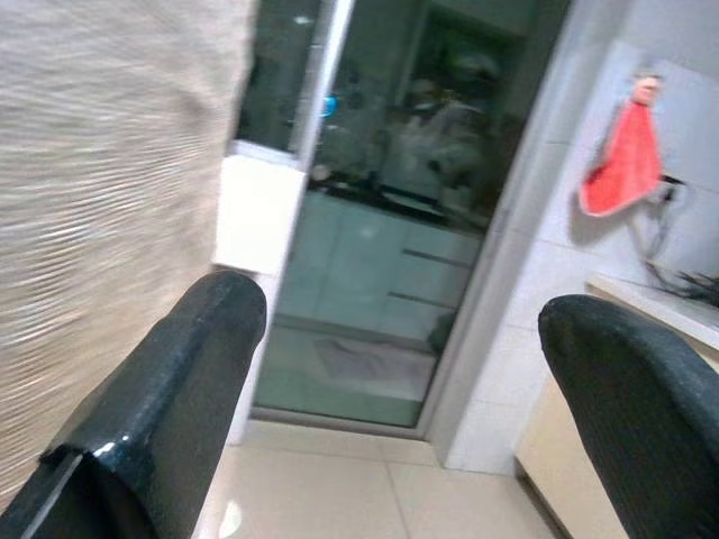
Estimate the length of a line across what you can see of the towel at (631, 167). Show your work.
True span ≈ 13.7 cm
Endpoints: (606, 154), (658, 182)
Span in pixels = sqrt((658 - 606)^2 + (182 - 154)^2) = 59 px
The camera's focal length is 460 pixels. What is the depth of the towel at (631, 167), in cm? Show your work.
Depth = focal length * true span / span in pixels = 460 * 13.7 / 59 = 106.8 cm
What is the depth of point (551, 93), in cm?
113.9
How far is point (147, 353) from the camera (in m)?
0.067
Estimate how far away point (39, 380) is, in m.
0.125
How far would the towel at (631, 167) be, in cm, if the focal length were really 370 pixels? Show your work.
Depth = focal length * true span / span in pixels = 370 * 13.7 / 59 = 85.9 cm
